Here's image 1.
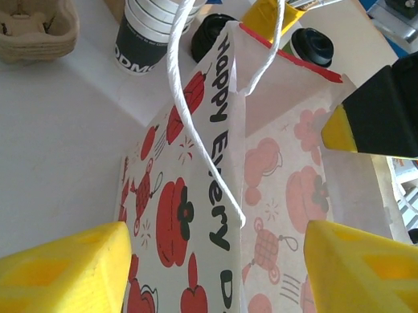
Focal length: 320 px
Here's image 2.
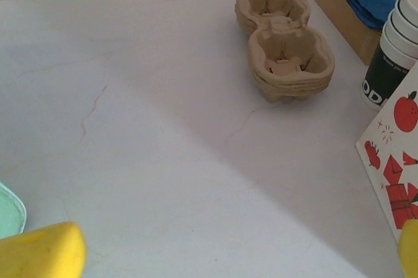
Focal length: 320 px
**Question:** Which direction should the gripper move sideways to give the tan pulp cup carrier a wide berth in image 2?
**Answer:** Left

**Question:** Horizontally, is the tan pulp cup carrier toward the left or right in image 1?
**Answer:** Left

